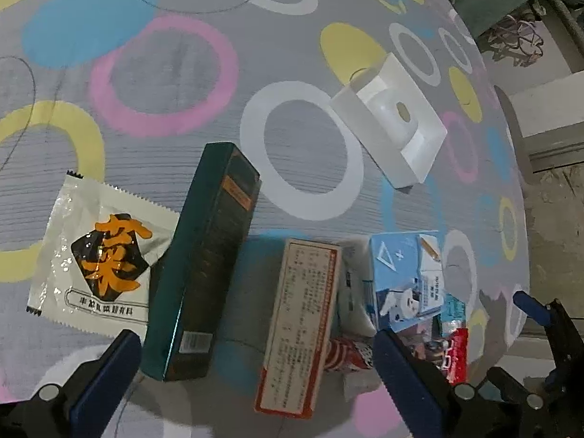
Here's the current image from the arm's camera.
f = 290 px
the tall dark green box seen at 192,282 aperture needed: 0.04m
